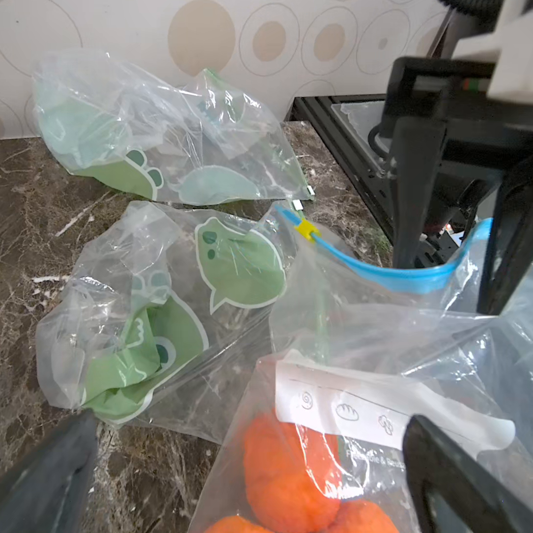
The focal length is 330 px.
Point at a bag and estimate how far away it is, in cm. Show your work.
Pixel: (193, 146)
Opposite edges: (35, 109), (294, 155)
Size in the image = sqrt((294 - 35)^2 + (155 - 109)^2) = 263 px
Physical size: about 31.6 cm
Depth = focal length * physical size / size in the image = 330 * 31.6 / 263 = 39.7 cm
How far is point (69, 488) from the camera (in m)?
0.083
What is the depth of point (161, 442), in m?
0.270
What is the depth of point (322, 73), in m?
0.614
